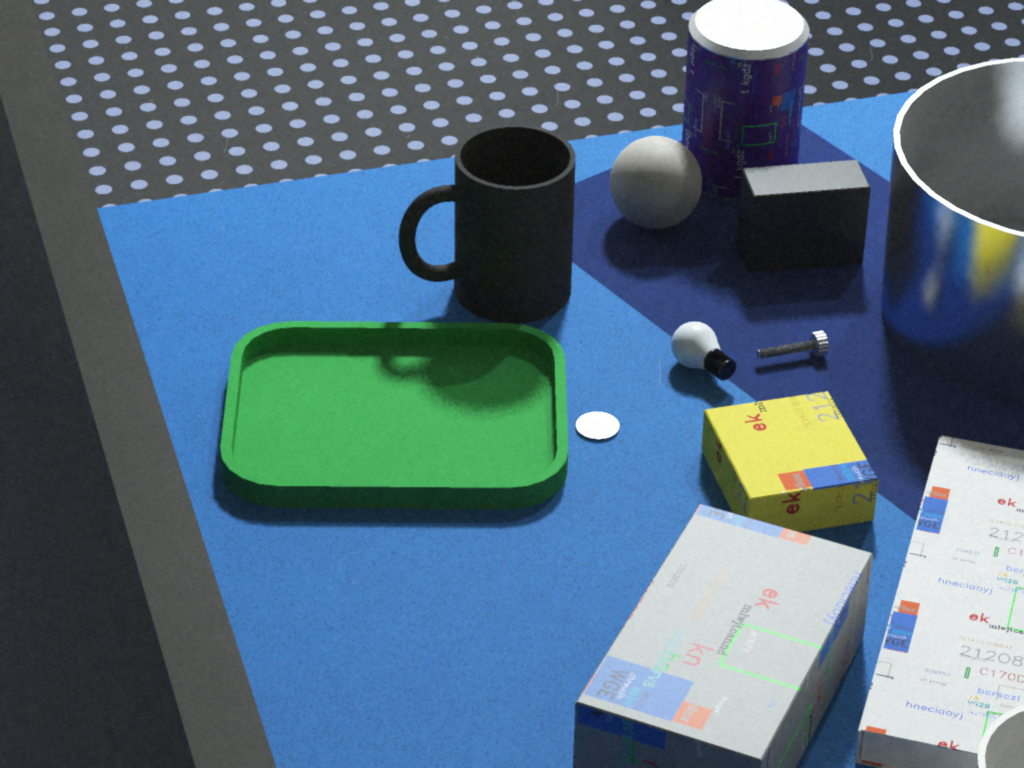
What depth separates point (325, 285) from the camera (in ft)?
5.767

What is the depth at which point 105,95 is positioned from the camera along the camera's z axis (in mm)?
3251

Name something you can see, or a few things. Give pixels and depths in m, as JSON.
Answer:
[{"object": "bolt", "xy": [814, 345], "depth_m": 1.702}, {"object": "can", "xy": [743, 90], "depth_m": 1.784}]

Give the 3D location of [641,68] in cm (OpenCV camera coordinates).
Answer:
(14.6, -35.6, 331.5)

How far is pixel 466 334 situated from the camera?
170.1 cm

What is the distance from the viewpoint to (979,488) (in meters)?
1.576

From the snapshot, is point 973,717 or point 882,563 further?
point 882,563

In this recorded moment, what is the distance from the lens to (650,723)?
4.513 ft

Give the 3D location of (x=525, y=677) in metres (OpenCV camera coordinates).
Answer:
(0.007, 0.148, 1.485)

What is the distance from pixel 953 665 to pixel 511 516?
0.859 feet

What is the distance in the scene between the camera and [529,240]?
66.76 inches

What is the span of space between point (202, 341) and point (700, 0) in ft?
5.993

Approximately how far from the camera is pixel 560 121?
10.571ft

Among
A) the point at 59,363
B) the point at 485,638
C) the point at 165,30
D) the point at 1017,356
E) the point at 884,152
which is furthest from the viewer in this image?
the point at 165,30

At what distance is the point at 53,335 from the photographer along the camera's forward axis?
0.961 m

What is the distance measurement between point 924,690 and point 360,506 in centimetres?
33.0

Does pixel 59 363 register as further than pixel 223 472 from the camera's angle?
No

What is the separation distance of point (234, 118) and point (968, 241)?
169.7 centimetres
